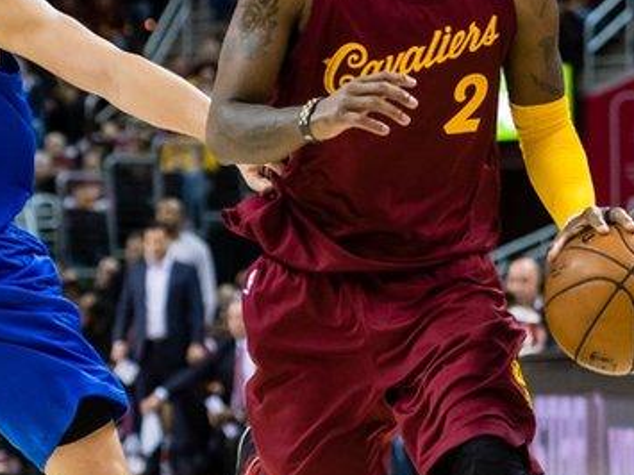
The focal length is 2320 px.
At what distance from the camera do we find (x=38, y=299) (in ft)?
18.2

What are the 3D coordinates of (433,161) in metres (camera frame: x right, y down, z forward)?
(0.25, -0.16, 5.03)

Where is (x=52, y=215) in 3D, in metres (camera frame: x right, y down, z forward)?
(-2.31, -0.20, 20.16)

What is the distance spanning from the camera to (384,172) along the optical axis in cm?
500

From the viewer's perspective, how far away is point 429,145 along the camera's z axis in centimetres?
502

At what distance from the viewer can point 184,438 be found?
1661cm

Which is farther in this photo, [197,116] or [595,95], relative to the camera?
[595,95]

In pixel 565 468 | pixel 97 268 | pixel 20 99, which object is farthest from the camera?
pixel 97 268

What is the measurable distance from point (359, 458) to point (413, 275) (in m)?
0.42

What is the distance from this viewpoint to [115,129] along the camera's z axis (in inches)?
859

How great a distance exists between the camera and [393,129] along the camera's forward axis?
5.00 m

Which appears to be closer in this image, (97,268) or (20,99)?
(20,99)

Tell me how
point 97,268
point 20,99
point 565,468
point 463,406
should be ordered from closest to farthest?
1. point 463,406
2. point 20,99
3. point 565,468
4. point 97,268

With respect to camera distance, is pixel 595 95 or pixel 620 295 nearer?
pixel 620 295

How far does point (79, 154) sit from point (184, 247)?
5.01 meters

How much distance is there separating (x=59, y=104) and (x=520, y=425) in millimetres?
17730

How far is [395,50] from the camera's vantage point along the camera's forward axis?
16.3 feet

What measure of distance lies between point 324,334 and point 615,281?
0.63m

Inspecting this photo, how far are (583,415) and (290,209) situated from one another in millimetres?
6314

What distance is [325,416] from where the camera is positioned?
198 inches

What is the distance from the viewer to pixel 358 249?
5.05 meters

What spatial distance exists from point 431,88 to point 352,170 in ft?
0.79

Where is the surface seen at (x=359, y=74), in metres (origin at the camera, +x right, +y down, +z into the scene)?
(0.09, -0.35, 4.98)
